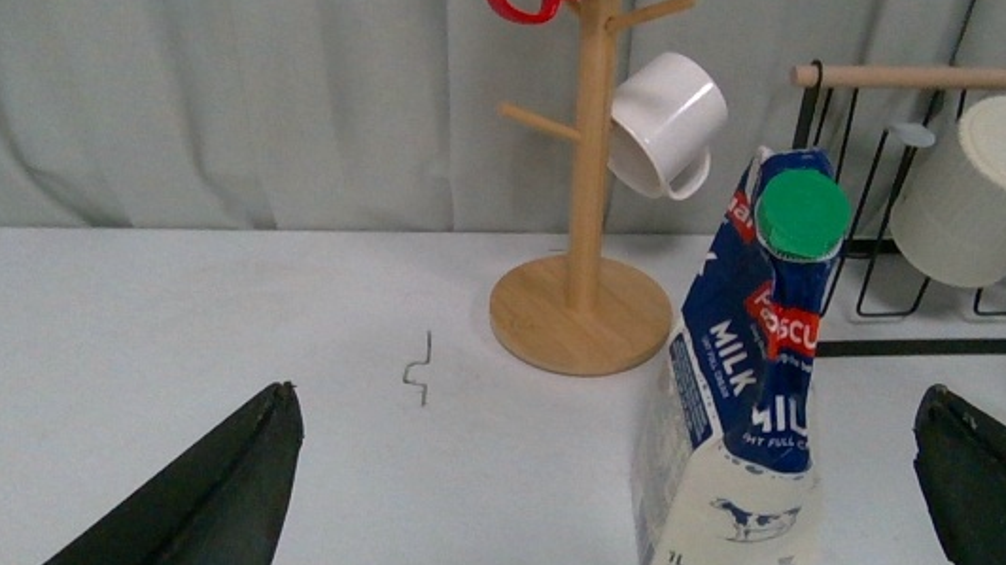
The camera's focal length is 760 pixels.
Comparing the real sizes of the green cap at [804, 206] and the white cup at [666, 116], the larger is the white cup.
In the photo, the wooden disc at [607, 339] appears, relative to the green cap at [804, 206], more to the left.
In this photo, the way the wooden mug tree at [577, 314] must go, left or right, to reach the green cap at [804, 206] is right.
